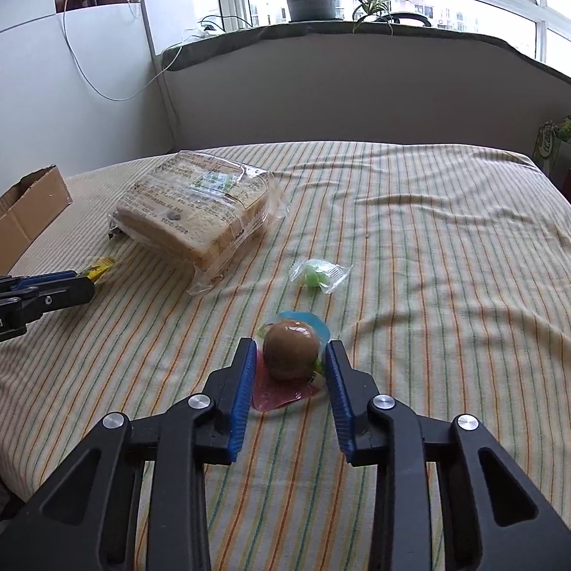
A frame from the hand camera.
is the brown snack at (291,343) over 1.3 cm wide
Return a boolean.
true
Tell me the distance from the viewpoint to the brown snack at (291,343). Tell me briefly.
Depth: 11.2 cm.
